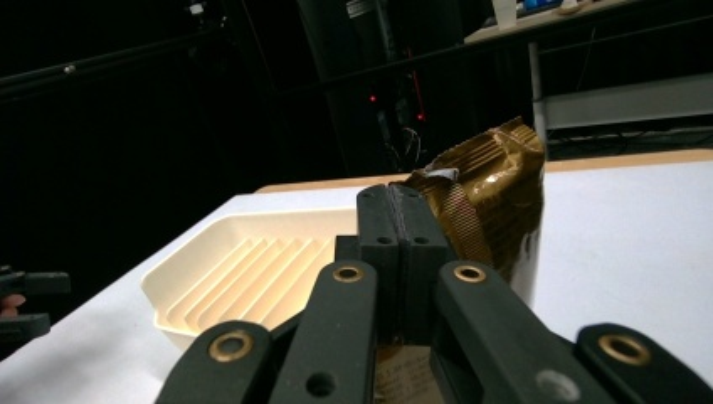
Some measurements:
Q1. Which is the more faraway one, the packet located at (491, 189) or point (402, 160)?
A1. Point (402, 160)

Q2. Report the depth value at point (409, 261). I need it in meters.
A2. 0.081 m

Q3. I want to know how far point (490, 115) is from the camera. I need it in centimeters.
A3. 183.1 cm

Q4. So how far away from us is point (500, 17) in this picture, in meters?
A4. 1.149 m

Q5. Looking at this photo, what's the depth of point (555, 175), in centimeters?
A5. 46.6 cm

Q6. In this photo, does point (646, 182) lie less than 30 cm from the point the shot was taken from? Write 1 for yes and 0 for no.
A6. 0

